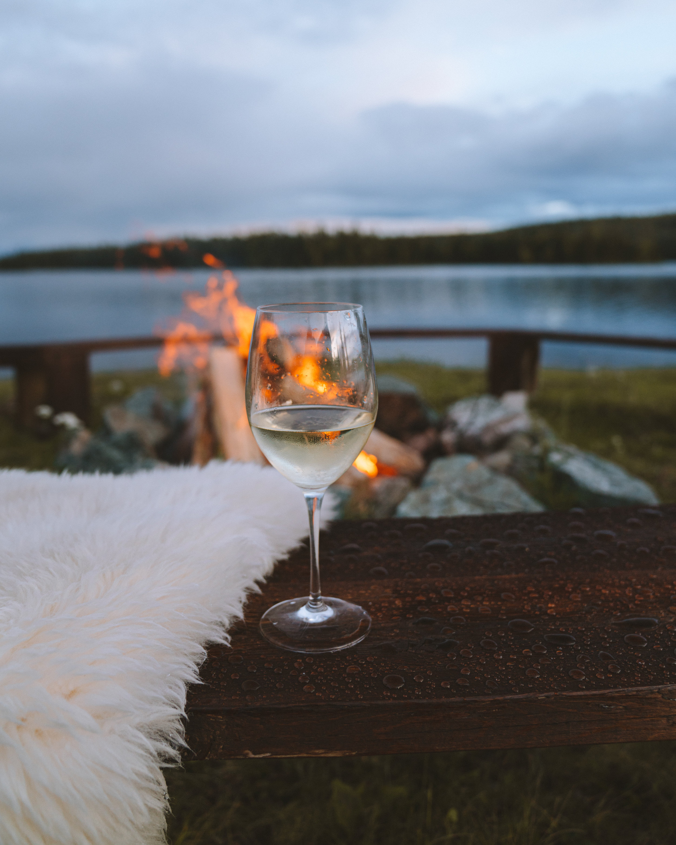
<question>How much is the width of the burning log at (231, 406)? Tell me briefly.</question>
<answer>The burning log at (231, 406): about 0.3ft.</answer>
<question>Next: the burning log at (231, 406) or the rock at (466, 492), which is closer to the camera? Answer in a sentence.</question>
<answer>The nearer one is the rock.</answer>
